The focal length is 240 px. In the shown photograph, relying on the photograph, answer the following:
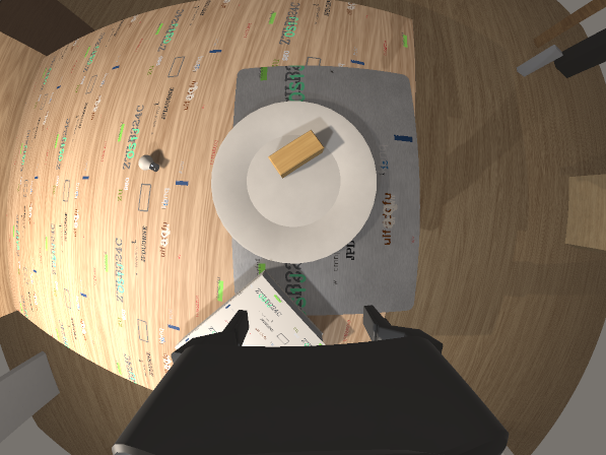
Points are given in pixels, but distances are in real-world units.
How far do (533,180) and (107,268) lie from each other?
87.76 inches

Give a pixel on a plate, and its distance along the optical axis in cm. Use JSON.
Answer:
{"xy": [304, 196], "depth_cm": 32.5}

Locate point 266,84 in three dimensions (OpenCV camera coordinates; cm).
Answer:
(-5.4, -21.4, 32.0)

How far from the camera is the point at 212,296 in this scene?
33.5 centimetres

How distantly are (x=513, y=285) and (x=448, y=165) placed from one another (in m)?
0.99

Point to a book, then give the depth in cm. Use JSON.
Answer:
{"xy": [263, 317], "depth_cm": 30.2}

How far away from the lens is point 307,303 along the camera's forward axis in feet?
1.10

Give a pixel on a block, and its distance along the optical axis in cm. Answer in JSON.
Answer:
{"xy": [296, 153], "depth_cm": 29.3}

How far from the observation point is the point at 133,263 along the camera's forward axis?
332 millimetres

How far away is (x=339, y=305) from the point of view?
1.103ft

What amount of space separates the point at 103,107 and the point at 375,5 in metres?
1.74

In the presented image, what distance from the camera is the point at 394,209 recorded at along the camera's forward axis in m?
0.33

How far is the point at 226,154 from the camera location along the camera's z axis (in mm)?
312

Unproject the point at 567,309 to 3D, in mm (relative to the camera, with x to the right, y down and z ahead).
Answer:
(2575, 718, 1236)

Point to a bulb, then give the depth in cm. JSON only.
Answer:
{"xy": [147, 164], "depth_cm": 30.5}

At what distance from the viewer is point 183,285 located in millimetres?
334

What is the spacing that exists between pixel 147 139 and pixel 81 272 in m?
0.29

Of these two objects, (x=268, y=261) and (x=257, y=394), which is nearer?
(x=257, y=394)

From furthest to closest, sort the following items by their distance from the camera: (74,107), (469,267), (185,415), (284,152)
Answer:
(469,267)
(74,107)
(284,152)
(185,415)

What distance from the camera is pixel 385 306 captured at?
1.104ft

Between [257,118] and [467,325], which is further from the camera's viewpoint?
[467,325]
